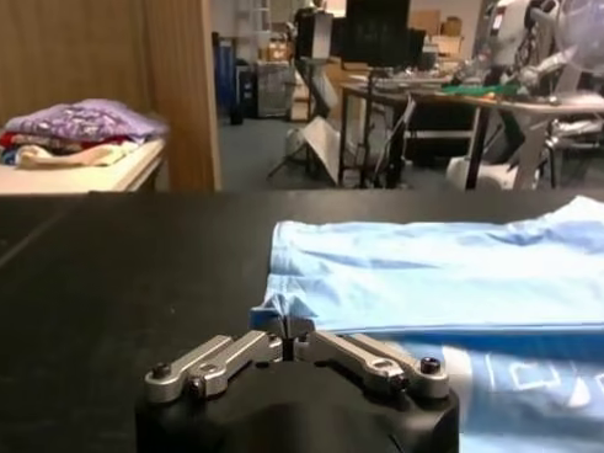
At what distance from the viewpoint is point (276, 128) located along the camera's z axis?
17.627ft

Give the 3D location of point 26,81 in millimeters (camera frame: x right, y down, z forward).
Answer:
(-812, -426, 1126)

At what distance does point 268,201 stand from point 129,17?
0.97 meters

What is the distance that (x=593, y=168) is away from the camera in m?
3.57

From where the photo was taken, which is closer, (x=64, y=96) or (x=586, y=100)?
(x=64, y=96)

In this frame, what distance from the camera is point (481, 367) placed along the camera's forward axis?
249mm

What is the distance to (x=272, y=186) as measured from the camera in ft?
10.24

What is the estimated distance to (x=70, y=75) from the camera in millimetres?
1166

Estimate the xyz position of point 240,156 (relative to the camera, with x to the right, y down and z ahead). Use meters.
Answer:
(-0.610, -0.680, 3.959)

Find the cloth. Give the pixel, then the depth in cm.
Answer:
[464,264], 37.0 cm

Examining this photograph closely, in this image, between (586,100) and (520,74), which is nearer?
(586,100)

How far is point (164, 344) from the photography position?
0.28 meters

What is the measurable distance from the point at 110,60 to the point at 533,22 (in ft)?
7.58

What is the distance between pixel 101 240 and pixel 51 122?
429 millimetres

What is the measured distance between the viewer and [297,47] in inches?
115.42

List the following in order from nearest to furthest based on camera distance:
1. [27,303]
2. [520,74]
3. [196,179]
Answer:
1. [27,303]
2. [196,179]
3. [520,74]

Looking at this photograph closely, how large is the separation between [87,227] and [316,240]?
27.2cm

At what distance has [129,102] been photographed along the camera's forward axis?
126.4 centimetres
